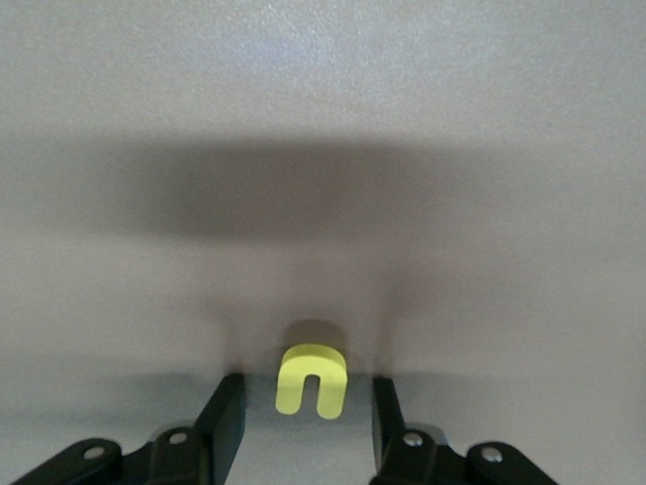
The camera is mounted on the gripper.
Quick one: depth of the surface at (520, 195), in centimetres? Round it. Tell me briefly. The surface at (520, 195) appears at a camera distance of 13 centimetres.
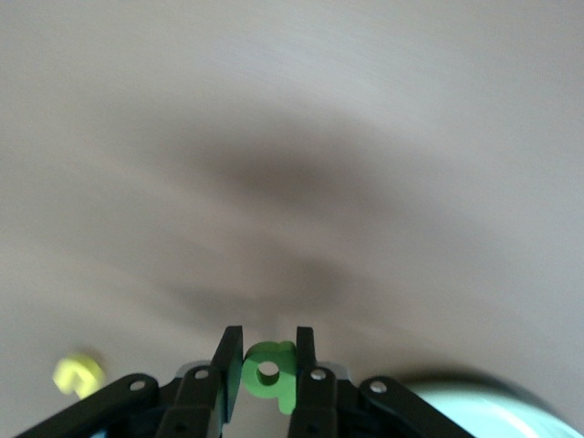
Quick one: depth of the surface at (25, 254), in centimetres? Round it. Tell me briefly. The surface at (25, 254) appears at a camera distance of 21 centimetres.
